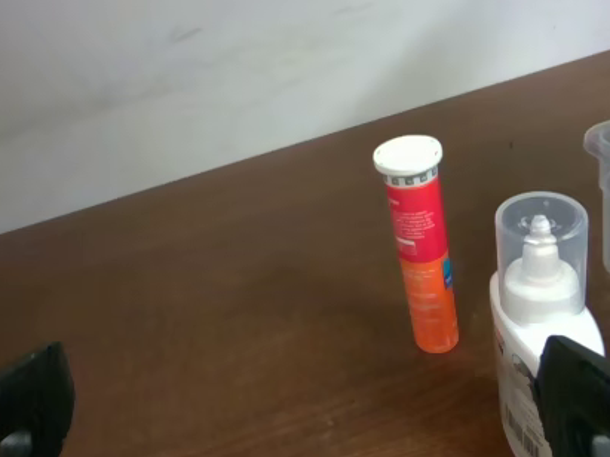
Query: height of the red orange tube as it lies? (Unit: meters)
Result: It's 0.139 m tall.
